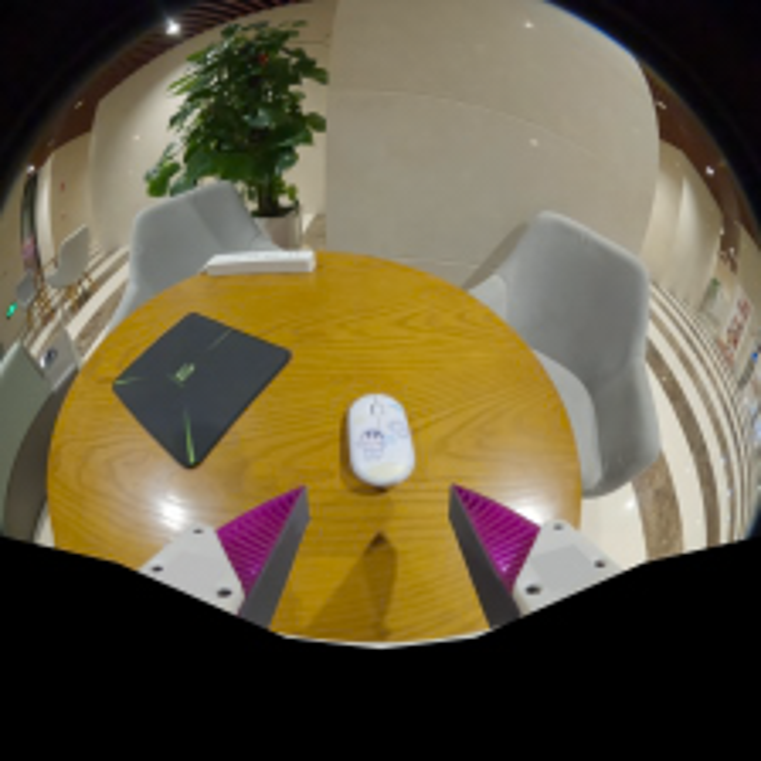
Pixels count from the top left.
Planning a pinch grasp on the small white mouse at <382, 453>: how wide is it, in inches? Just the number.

2

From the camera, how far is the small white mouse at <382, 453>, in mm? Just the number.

261

